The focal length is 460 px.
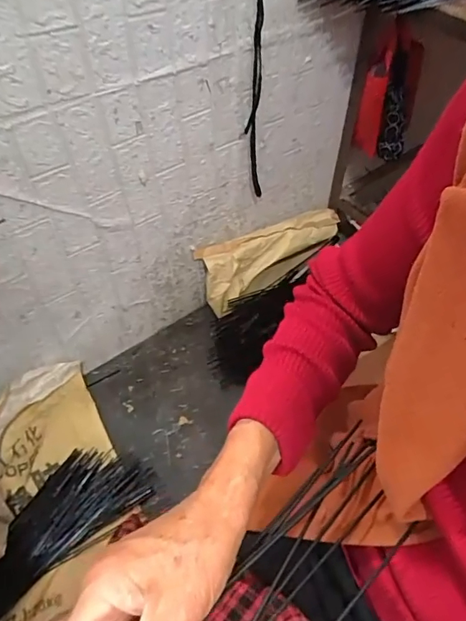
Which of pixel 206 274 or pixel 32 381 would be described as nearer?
pixel 32 381

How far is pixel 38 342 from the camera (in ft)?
3.618

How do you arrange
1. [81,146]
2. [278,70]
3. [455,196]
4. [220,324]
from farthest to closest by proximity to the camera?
1. [220,324]
2. [278,70]
3. [81,146]
4. [455,196]

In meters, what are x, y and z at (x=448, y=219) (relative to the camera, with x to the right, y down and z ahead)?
(0.091, -0.038, 0.187)

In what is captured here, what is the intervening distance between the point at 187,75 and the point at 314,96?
38.6 centimetres

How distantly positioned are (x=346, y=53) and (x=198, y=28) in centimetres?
43.2

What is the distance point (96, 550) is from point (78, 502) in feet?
0.351

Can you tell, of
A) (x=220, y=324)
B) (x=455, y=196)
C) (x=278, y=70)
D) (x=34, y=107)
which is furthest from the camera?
(x=220, y=324)

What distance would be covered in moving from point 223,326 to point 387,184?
853 mm

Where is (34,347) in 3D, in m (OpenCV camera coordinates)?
(-0.450, 0.084, 1.107)

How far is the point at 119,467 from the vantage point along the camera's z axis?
3.622 ft

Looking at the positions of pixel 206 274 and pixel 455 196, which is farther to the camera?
pixel 206 274

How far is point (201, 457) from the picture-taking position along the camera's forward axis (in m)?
1.138

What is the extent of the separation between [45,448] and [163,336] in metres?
0.407

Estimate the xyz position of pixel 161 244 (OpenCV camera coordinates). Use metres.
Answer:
(-0.170, -0.160, 1.133)

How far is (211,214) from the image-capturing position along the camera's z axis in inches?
46.30

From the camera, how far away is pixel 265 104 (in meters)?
1.026

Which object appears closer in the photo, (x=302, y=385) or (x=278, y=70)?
(x=302, y=385)

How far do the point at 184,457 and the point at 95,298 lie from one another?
43.6cm

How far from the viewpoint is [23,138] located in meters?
0.785

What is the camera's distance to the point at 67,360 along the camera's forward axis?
1195 millimetres

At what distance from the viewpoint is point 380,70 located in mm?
1170

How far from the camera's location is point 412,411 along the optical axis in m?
0.223
